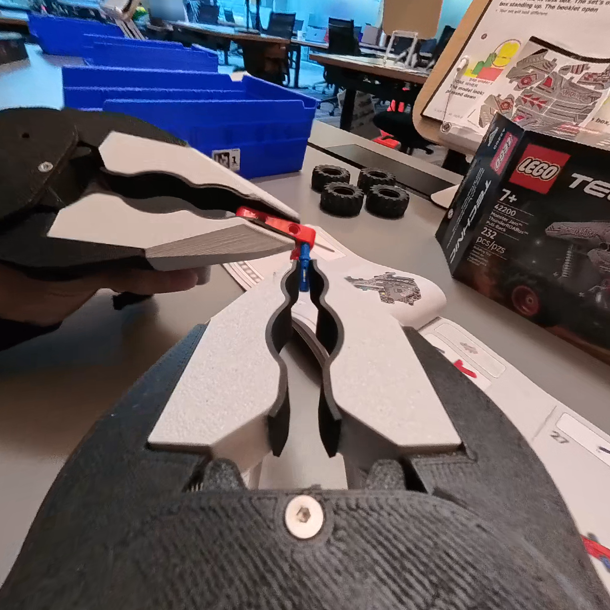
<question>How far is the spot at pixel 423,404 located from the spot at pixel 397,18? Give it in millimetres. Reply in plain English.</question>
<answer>The spot at pixel 423,404 and the spot at pixel 397,18 are 2227 mm apart.</answer>
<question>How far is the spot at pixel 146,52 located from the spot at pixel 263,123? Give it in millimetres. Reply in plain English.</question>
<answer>The spot at pixel 146,52 and the spot at pixel 263,123 are 536 mm apart.</answer>
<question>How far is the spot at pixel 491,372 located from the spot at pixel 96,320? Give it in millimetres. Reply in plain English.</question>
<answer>The spot at pixel 491,372 and the spot at pixel 96,320 are 290 mm apart.</answer>
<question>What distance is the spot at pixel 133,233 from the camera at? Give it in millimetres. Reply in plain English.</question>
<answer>Measured from the camera, the spot at pixel 133,233 is 134 mm away.</answer>
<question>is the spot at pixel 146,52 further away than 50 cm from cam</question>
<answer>Yes</answer>
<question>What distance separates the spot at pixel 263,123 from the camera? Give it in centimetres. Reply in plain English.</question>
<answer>Relative to the camera, the spot at pixel 263,123 sits at a depth of 41.8 cm.</answer>
